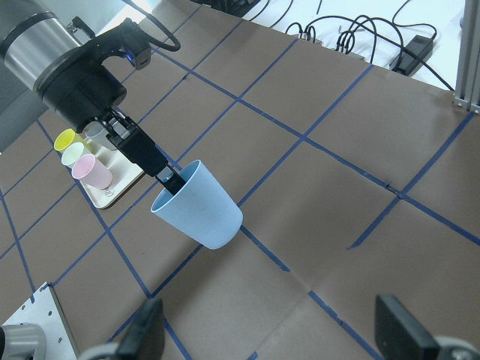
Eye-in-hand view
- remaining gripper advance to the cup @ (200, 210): 26.6 centimeters
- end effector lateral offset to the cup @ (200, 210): Left 6.3 centimeters
